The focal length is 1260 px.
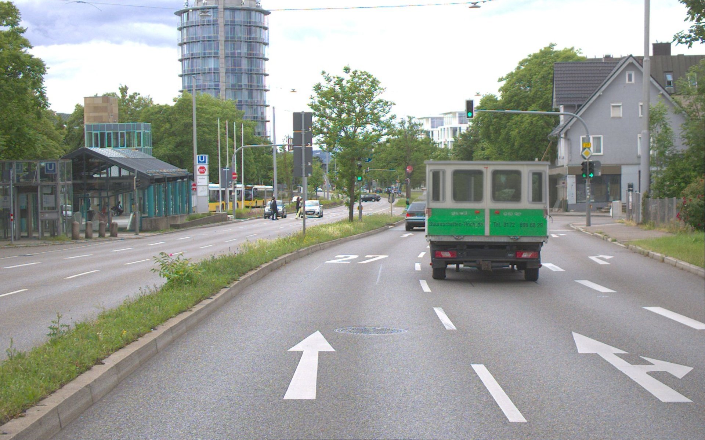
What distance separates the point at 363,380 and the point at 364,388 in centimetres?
47

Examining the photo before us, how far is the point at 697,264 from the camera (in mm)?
26582

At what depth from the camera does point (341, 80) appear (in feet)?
187

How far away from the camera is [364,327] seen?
1492cm

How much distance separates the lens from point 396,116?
59.0 m

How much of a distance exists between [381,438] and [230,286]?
10.7 meters

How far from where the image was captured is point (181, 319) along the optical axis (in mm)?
14058

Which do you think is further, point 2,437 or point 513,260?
point 513,260

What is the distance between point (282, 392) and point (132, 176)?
5903cm

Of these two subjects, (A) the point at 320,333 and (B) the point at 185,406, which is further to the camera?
(A) the point at 320,333

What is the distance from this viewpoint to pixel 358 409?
30.3ft

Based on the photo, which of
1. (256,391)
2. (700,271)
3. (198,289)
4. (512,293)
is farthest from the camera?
(700,271)

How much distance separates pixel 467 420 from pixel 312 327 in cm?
627

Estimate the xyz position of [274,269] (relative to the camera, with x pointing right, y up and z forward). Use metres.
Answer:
(-1.45, -1.02, 24.05)

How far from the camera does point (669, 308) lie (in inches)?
692

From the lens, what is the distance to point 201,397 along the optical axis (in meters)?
9.67

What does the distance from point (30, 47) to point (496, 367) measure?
48.6 metres

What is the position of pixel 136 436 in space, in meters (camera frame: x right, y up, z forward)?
(-1.39, -1.43, 8.18)

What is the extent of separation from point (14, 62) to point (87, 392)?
145ft

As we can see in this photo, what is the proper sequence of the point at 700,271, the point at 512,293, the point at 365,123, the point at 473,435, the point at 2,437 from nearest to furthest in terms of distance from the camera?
the point at 2,437 → the point at 473,435 → the point at 512,293 → the point at 700,271 → the point at 365,123

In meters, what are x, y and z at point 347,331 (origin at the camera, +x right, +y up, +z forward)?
(-0.03, -1.33, 14.53)

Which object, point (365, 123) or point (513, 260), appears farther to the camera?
point (365, 123)

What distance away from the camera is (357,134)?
186 feet
